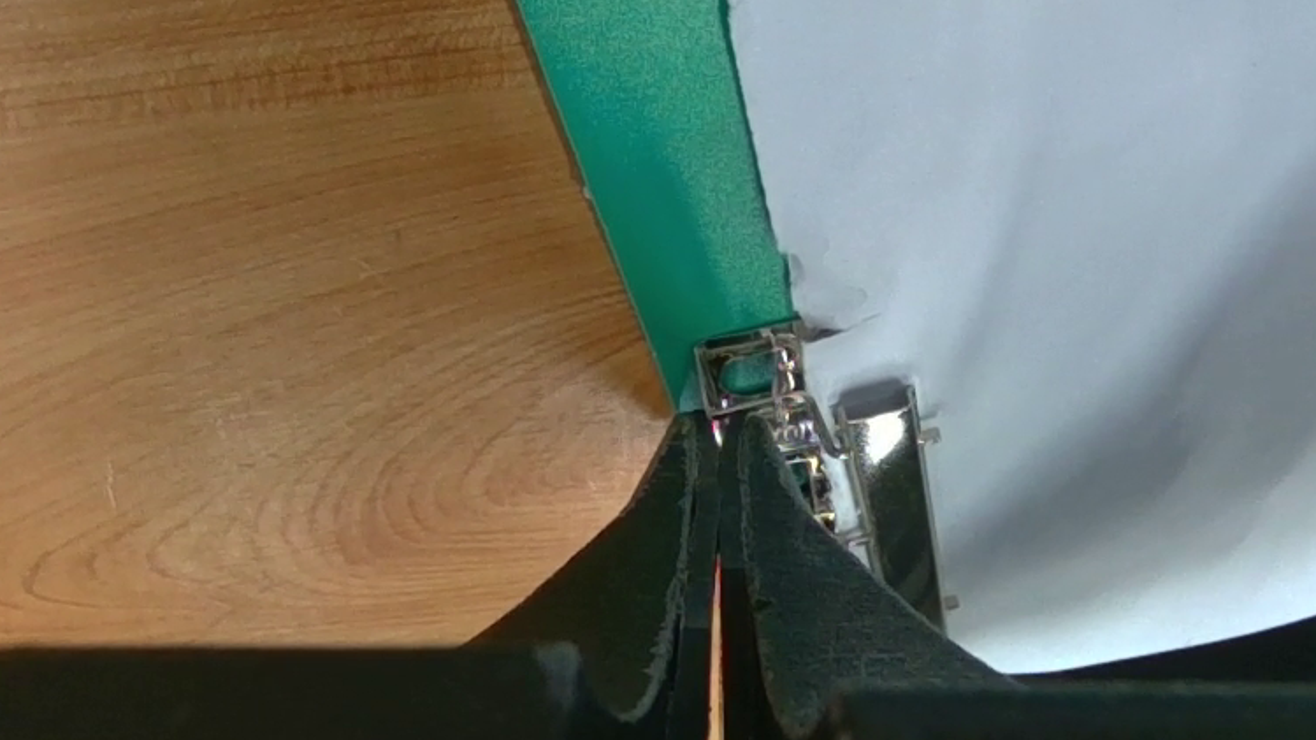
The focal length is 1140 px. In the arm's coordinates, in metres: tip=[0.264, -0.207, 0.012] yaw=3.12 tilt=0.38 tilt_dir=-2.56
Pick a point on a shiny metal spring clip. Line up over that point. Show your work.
Shiny metal spring clip: pixel (884, 450)
Where the gripper would land: (705, 419)
Error right in the picture: about 0.028 m
Error up in the picture: about -0.014 m
Picture right, in the arm's axes = (cos(yaw), sin(yaw)) = (cos(3.12), sin(3.12)) = (-1.000, 0.022)
Picture up, in the arm's axes = (-sin(yaw), cos(yaw)) = (-0.022, -1.000)
Move = error right * picture right + error up * picture up = 0.028 * (-1.000, 0.022) + (-0.014) * (-0.022, -1.000) = (-0.028, 0.015) m
Goal = tip + move = (0.264, -0.207) + (-0.028, 0.015) = (0.236, -0.192) m
Length of the move = sqrt((-0.028)^2 + 0.015^2) = 0.032 m
Lined up before the move (within 0.02 m)? 0.032 >= 0.02, so no
